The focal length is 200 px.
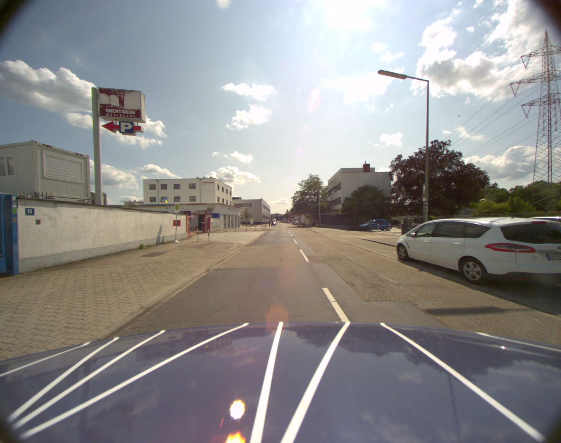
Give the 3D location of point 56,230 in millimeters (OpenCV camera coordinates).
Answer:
(-6753, 214, 5902)

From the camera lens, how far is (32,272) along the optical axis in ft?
17.5

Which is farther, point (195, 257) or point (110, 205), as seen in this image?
point (110, 205)

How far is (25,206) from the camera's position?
17.1 feet

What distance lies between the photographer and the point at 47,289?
181 inches

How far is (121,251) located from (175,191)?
175 feet

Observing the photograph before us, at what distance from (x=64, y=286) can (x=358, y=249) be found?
11.8 metres

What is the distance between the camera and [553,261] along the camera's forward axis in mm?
3856

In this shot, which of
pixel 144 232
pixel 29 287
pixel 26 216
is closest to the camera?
pixel 29 287

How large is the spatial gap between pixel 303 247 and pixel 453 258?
7405mm

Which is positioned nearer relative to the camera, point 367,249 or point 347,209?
point 367,249

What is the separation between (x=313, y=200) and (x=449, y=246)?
159 feet

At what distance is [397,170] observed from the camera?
116ft

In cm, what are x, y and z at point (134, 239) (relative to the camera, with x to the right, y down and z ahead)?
(-724, 76, 970)

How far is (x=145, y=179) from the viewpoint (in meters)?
55.9

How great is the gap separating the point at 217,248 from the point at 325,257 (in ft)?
22.0

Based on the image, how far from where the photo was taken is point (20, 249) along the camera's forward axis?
16.7 feet

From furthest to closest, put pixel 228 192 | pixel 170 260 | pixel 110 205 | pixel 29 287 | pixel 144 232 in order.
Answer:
pixel 228 192
pixel 110 205
pixel 144 232
pixel 170 260
pixel 29 287

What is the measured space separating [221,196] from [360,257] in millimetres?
56249

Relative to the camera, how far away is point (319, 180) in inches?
2103

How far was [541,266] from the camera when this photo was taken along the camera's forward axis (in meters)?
3.86

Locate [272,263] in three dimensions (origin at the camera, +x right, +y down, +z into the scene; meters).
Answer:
(-0.36, 1.57, 7.84)

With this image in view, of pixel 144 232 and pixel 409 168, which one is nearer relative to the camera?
pixel 144 232
